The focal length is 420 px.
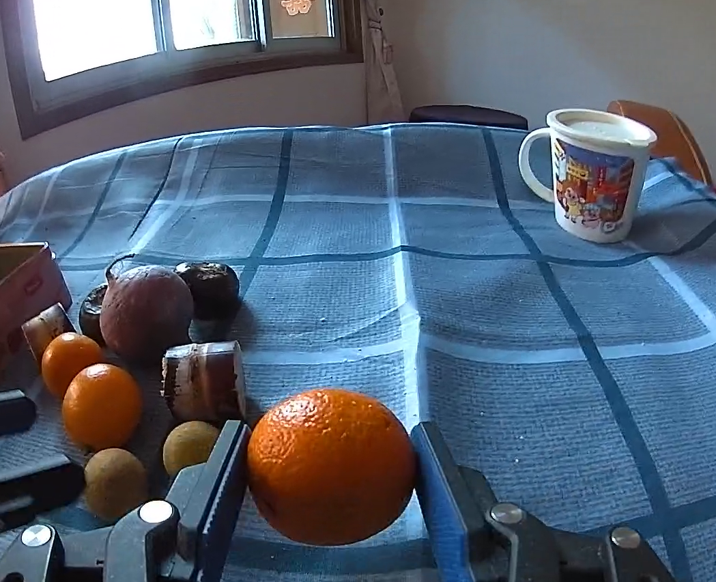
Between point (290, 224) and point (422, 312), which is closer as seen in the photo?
point (422, 312)

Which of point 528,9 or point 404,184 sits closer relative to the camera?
point 404,184

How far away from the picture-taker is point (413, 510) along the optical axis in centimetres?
12.4

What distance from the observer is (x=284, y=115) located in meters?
1.792

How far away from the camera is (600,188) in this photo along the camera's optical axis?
0.283 meters

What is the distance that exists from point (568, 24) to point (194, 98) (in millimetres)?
1888

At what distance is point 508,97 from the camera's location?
210.3 cm

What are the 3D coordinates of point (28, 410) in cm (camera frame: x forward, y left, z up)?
(13.1, 13.9, -4.8)

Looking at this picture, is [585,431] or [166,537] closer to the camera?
[166,537]

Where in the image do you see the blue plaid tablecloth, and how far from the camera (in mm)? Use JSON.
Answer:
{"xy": [527, 343], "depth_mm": 208}

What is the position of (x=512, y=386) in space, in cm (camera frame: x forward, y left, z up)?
(18.3, -7.3, -4.3)

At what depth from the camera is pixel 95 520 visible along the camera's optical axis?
119mm

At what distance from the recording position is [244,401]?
0.173 meters

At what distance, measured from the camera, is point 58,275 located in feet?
0.789

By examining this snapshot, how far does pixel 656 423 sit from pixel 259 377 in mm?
194

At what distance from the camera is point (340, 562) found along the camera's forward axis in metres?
0.113

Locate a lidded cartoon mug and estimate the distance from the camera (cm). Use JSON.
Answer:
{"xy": [596, 179], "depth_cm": 28.1}

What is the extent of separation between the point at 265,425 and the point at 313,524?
1.13 inches

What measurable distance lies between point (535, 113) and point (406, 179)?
2.133 metres
